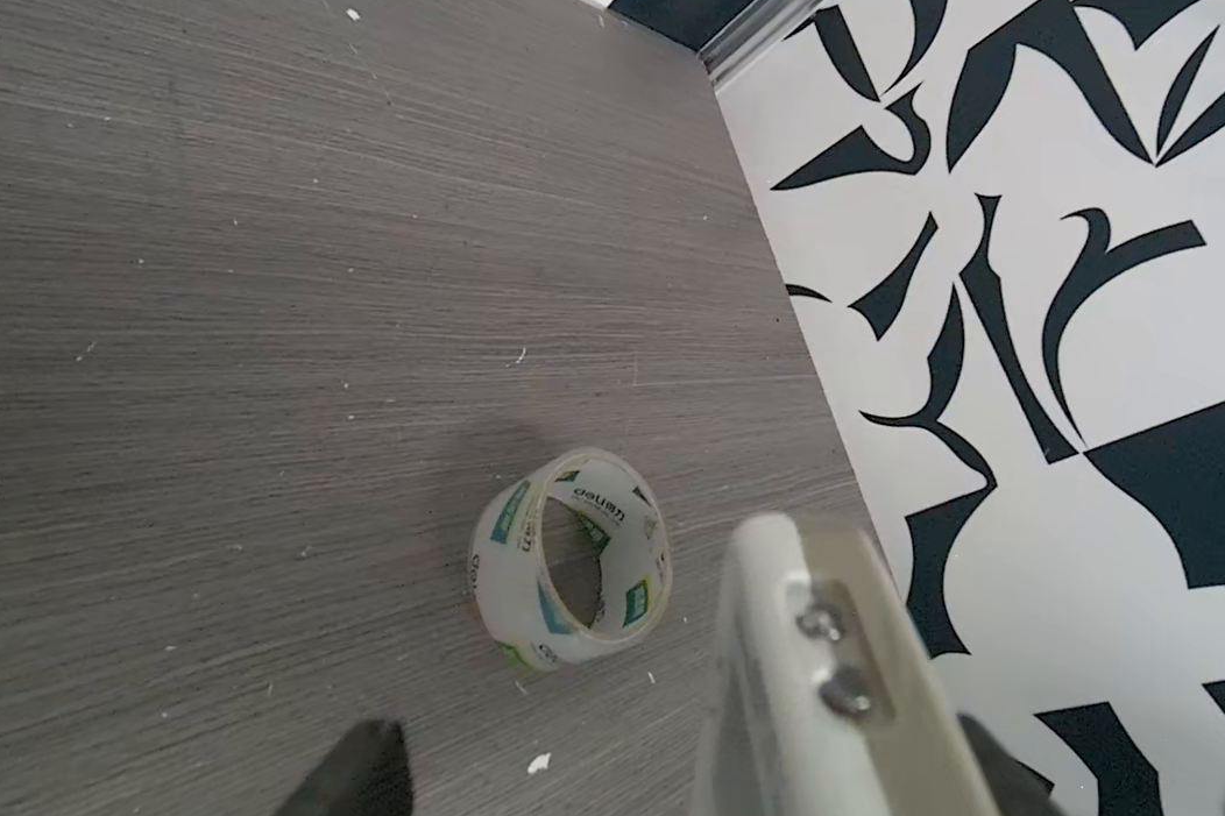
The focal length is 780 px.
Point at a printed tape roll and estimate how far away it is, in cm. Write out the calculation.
Pixel: (586, 480)
Edge pixels: (477, 609), (662, 516)
Size in pixels = √((662 − 477)² + (609 − 516)²) = 207 px
True size ≈ 9.8 cm
Depth = focal length × true size / size in pixels = 780 × 9.8 / 207 = 36.9 cm
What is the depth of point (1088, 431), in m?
0.610
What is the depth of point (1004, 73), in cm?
66.3
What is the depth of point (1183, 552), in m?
0.567
